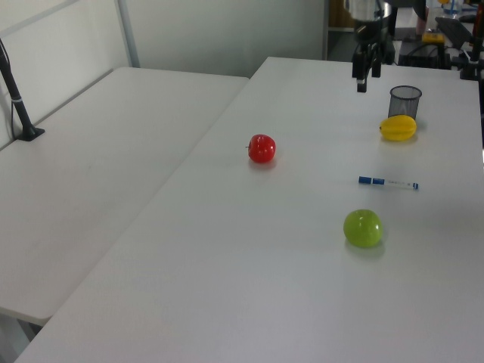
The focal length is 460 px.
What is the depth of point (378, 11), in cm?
98.8
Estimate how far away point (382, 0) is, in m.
0.976
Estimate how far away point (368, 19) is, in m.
1.000
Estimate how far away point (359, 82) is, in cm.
108.1
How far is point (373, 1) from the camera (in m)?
0.975
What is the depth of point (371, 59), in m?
1.063
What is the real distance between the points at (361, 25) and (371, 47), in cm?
6.0
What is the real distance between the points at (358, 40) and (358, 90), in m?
0.115
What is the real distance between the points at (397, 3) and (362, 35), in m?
0.158
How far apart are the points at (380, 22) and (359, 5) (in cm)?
6.6
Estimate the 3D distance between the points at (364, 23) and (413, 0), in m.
0.177
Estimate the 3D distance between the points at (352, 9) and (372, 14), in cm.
5.3
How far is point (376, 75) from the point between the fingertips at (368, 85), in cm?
4.5
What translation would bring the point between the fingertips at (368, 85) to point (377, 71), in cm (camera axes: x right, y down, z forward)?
2.7, -3.7, 1.5
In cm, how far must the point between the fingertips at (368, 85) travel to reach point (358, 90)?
5.7
